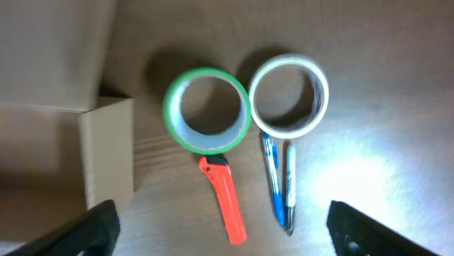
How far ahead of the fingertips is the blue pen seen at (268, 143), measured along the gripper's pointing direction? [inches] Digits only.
7.4
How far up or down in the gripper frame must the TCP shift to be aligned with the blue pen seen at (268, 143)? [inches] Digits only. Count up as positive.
-2.7
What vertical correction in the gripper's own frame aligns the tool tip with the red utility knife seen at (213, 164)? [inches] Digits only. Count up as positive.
-3.6
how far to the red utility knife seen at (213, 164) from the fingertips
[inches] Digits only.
7.7
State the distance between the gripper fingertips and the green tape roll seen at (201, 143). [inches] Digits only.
6.7
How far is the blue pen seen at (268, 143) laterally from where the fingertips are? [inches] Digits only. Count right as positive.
2.1
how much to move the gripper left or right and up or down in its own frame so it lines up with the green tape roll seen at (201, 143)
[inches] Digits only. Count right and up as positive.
(-1.1, -2.1)
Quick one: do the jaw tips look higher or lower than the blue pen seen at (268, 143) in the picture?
lower
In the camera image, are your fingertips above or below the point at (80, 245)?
above
